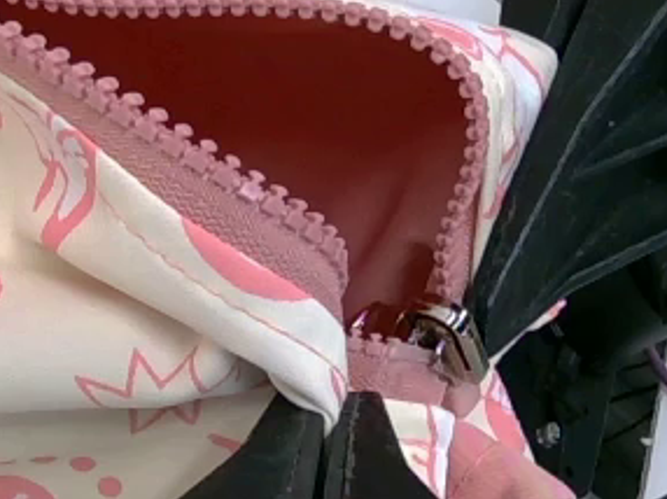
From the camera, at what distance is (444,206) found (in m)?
0.166

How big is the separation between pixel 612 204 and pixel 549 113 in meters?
0.036

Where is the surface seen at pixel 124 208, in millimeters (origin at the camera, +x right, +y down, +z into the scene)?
(-31, -6, 140)

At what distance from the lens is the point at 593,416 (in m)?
0.447

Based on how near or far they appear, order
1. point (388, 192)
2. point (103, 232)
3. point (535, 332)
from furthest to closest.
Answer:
point (535, 332), point (388, 192), point (103, 232)

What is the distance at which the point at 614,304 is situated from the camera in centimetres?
43.0

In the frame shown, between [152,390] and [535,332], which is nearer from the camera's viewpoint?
[152,390]

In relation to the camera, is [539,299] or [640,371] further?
[640,371]

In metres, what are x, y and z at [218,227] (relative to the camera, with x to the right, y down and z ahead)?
(-0.017, -0.003, 0.141)

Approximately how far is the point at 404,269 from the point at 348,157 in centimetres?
2.4

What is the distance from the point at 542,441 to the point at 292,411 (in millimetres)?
310

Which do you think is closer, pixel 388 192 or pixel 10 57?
pixel 10 57

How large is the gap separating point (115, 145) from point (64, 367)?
35mm

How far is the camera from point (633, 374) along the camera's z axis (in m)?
0.504

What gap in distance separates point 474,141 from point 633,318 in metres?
0.300

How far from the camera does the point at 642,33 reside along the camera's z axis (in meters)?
0.167

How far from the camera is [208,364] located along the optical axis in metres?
0.141

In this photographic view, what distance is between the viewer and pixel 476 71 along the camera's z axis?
156 mm

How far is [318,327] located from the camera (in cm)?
13.3

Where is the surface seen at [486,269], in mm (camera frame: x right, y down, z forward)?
(27, 4, 163)

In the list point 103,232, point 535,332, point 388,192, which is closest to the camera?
point 103,232

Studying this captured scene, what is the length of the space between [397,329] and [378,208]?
0.024m

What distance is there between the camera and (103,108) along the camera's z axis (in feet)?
0.475
